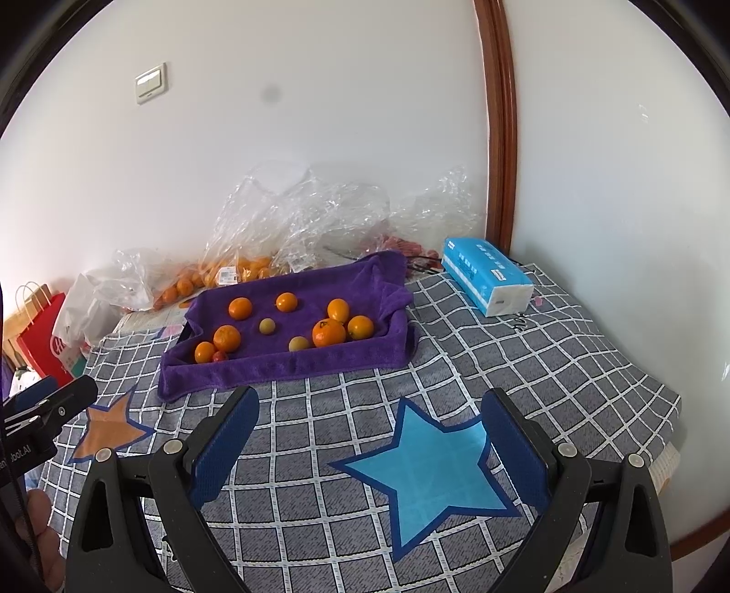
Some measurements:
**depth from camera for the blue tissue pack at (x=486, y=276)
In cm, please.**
37.7cm

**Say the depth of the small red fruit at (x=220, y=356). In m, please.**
0.343m

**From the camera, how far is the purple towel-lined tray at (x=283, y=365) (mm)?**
321mm

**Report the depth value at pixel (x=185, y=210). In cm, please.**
52.4cm

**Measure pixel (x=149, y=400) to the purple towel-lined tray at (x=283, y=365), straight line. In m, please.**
0.219m

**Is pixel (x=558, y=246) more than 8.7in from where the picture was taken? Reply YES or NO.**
YES

